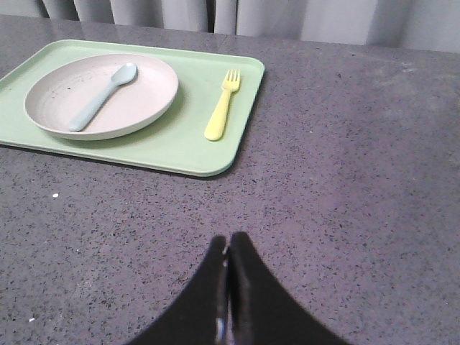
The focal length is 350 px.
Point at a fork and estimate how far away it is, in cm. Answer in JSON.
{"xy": [231, 84], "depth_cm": 52.0}
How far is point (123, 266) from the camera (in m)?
0.31
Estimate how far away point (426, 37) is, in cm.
60.1
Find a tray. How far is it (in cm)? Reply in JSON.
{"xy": [171, 144], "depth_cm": 42.8}
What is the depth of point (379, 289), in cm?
29.2
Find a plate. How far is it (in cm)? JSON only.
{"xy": [60, 95], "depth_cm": 49.6}
